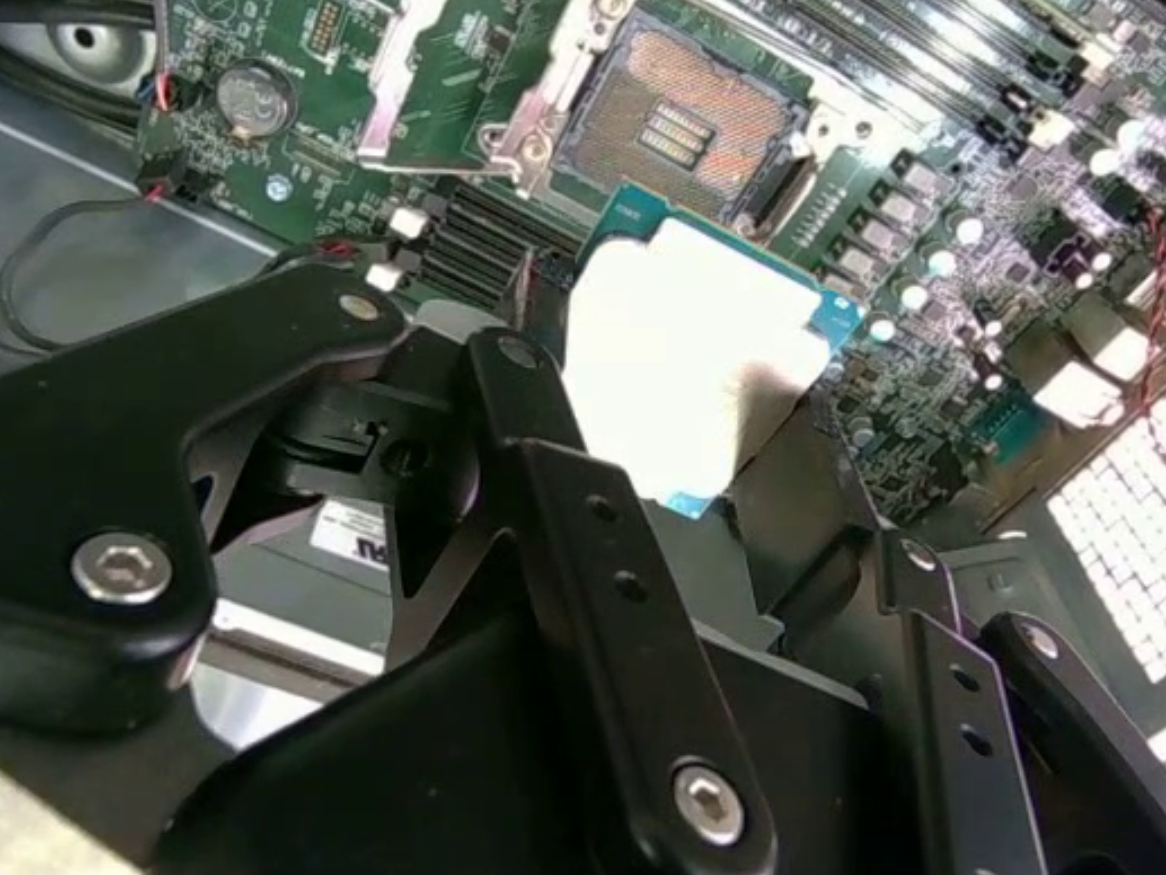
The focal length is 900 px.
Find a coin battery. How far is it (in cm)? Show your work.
Location: (249, 102)
Opposite edges: (222, 114), (289, 81)
Apparent span = √((289 − 222)² + (114 − 81)²) = 75 px
True span ≈ 2.2 cm
Depth = focal length × true span ÷ apparent span = 900 × 2.2 ÷ 75 = 26.4 cm
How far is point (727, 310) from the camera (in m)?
0.146
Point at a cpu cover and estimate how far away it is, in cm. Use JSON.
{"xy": [407, 32], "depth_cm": 19.9}
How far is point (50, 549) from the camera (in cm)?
6.2
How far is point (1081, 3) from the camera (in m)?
0.239
